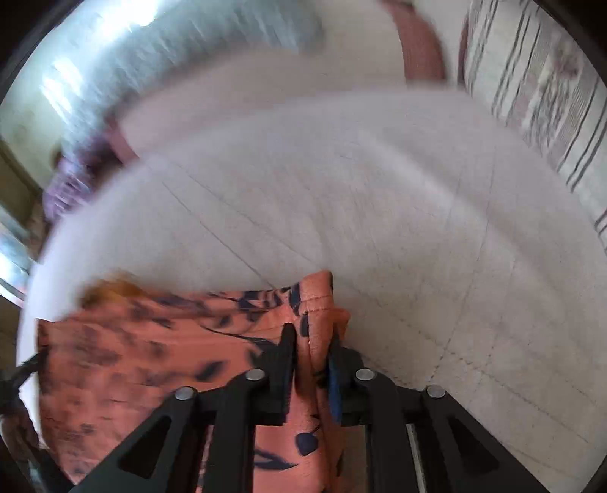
1. Distance, point column 120, row 316 to point column 435, row 144 (cm)?
36.7
2. I'm checking: point column 505, row 255 further than 6 cm from the camera?
yes
3. What distance is point column 435, row 144 from the camera at (cm)?
20.0
4. Estimate depth: point column 231, row 396. [cm]
6.4
5. Tell me the distance from the viewpoint to point column 345, row 410. [cm]
6.6
